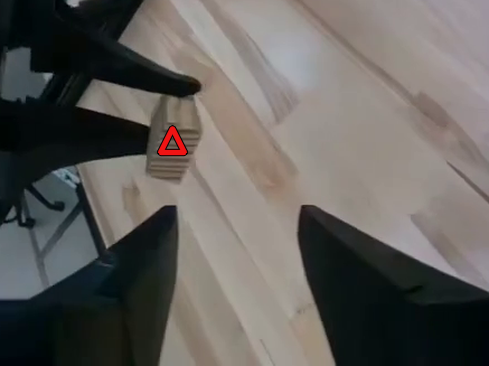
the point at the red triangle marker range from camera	16.3 cm
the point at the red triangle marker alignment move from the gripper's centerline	2.8 cm to the left / 0.8 cm up
